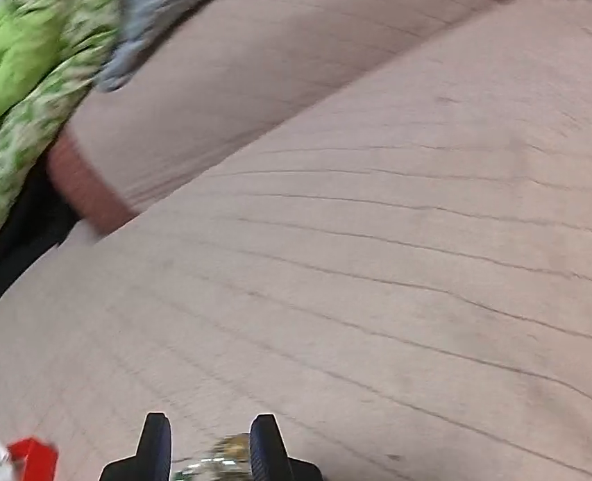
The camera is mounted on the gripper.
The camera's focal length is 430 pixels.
Question: Could you check if the pink quilted bed near [457, 323] is closer to the camera than 0.5 m?
Answer: Yes

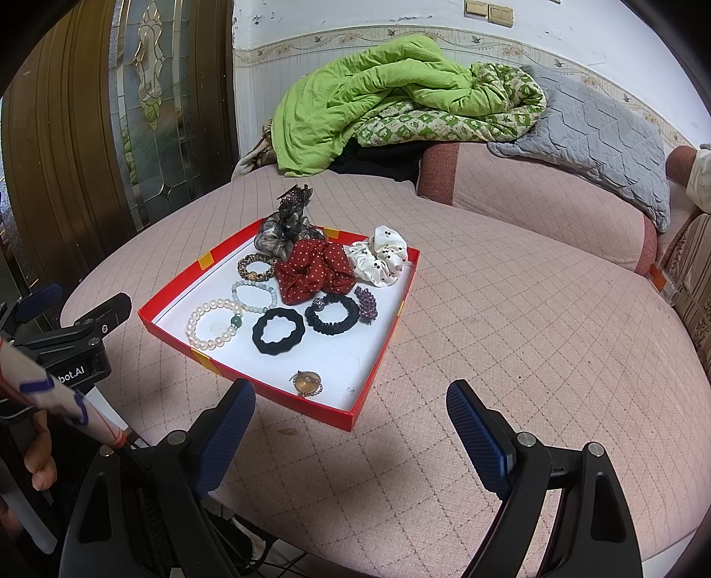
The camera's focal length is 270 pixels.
Question: Could you check if the purple clip near [366, 303] is closer to the camera than 0.47 m?
Answer: Yes

